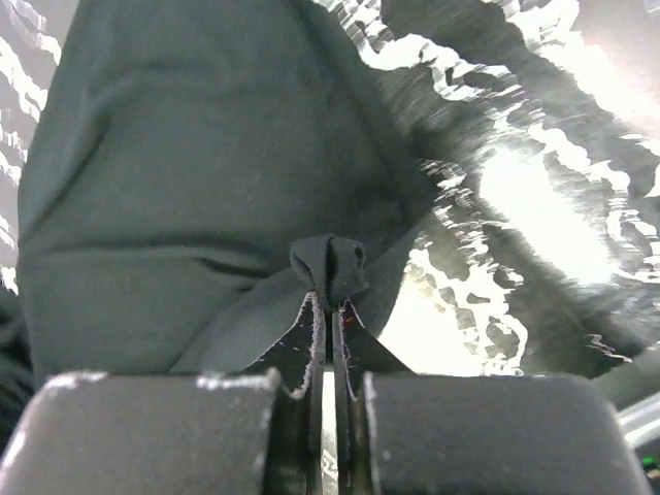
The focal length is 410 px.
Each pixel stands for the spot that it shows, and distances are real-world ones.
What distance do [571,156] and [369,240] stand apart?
0.127 m

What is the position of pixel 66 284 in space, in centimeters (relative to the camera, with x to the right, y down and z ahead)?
(-24.9, 3.0, 37.2)

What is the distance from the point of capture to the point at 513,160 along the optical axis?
0.759ft

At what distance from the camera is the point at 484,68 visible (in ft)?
0.727

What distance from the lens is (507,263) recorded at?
9.83 inches

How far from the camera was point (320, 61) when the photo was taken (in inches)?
9.69

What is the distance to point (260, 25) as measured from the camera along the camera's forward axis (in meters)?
0.250

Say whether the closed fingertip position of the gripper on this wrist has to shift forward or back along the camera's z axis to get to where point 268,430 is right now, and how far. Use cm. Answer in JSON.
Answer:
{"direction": "back", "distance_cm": 11.2}

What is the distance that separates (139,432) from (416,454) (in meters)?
0.022

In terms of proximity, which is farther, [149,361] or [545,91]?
[149,361]

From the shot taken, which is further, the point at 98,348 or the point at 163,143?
the point at 98,348

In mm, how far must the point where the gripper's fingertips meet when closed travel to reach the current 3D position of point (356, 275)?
14

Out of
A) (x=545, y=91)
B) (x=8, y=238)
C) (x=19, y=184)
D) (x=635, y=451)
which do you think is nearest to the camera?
(x=545, y=91)

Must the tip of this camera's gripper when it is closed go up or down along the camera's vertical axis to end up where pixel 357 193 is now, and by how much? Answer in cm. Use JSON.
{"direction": "up", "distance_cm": 5.7}

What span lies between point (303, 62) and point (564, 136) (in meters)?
0.158

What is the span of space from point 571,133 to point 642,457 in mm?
214

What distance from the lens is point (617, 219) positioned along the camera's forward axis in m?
0.225

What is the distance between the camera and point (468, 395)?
0.033 m

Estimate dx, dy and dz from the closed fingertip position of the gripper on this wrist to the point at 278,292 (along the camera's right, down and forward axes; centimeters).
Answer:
(-3.9, 1.0, 14.9)

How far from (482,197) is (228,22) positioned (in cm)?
19.4

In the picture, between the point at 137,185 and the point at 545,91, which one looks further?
the point at 137,185

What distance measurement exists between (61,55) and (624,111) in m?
0.376

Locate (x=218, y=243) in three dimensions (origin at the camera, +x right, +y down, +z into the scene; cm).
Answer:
(-8.9, -0.6, 30.8)

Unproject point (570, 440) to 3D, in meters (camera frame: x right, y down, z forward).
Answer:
(0.018, 0.015, 0.031)

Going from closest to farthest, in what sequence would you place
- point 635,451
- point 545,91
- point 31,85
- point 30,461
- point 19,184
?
1. point 30,461
2. point 545,91
3. point 635,451
4. point 31,85
5. point 19,184

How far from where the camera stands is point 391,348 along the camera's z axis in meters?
0.292

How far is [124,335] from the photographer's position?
1.223 feet
